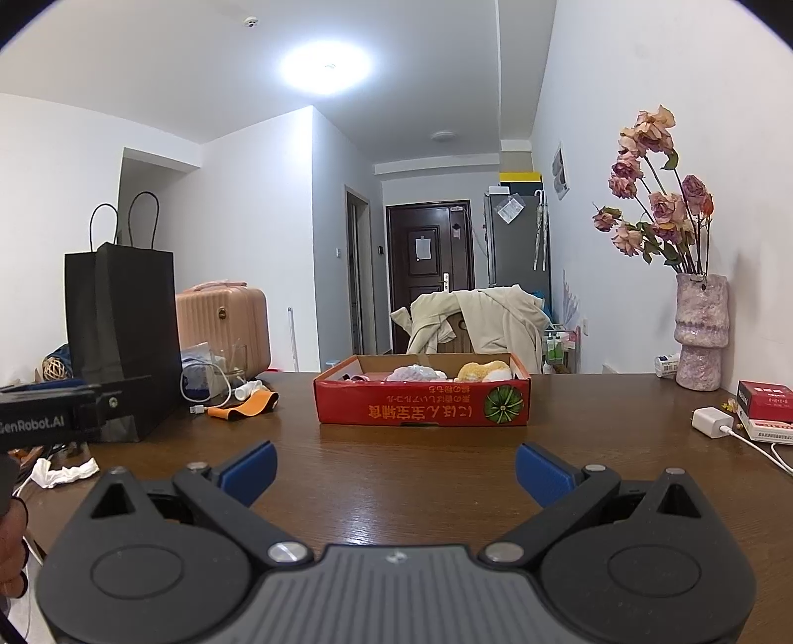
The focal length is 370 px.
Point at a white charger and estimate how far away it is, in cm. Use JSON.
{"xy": [708, 419], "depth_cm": 38.0}
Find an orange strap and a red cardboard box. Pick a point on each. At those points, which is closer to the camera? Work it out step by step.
Orange strap: pixel (262, 401), depth ≈ 64.3 cm
Red cardboard box: pixel (342, 401), depth ≈ 56.2 cm
Depths: 56.2 < 64.3
Closer: red cardboard box
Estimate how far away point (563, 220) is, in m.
2.244
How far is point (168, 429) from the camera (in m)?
0.548
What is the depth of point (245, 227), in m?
3.078
